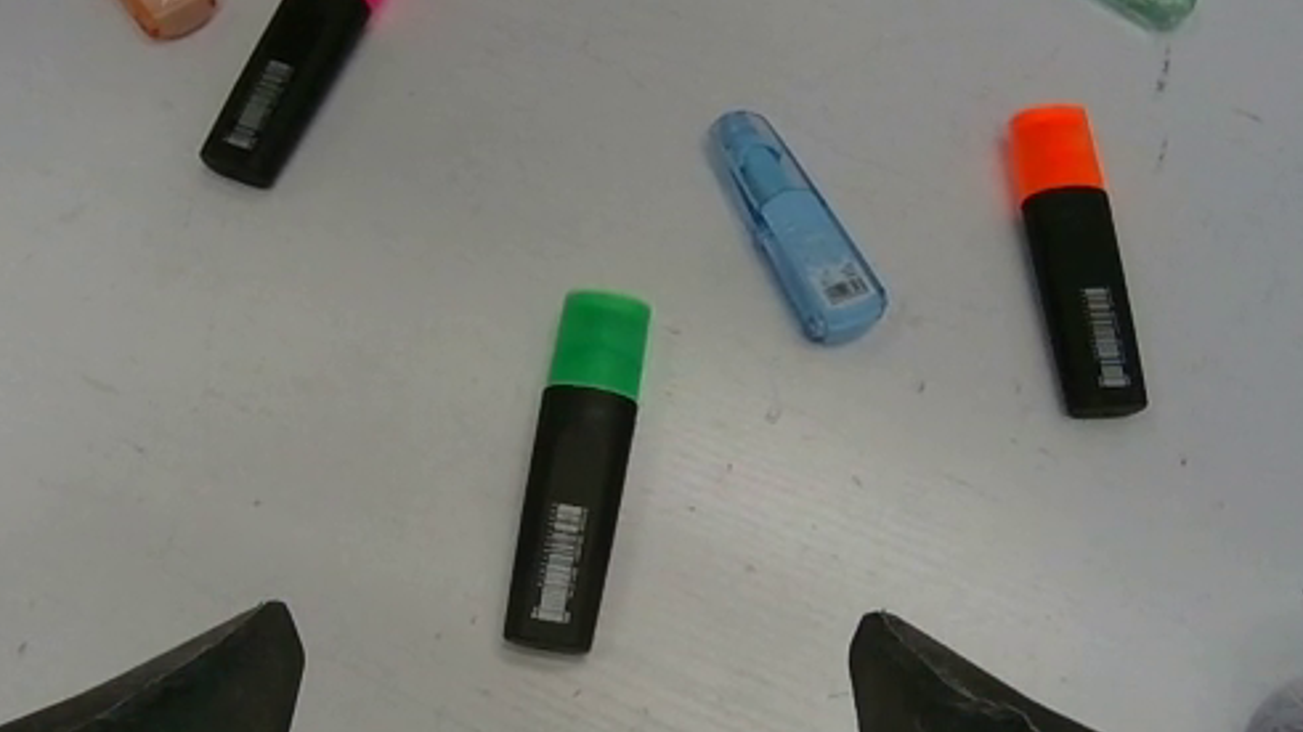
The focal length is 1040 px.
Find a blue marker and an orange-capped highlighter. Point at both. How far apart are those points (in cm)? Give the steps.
Blue marker: pixel (831, 287), depth ~ 31.0 cm
Orange-capped highlighter: pixel (1054, 163), depth ~ 32.8 cm
Gap across the image ~ 8.7 cm
Depth gap = 32.8 - 31.0 = 1.8 cm
Straight-line distance = sqrt(gap across the image**2 + depth gap**2) = sqrt(8.7**2 + 1.8**2) = 8.9 cm
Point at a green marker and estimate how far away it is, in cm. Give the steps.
Pixel: (590, 407)
Edge pixels: (545, 647), (609, 295)
Size in pixels = sqrt((609 - 545)**2 + (647 - 295)**2) = 358 px
True size ~ 10.4 cm
Depth = focal length * true size / size in pixels = 1040 * 10.4 / 358 = 30.2 cm
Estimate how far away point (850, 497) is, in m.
0.303
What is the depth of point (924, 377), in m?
0.317
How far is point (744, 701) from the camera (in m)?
0.282
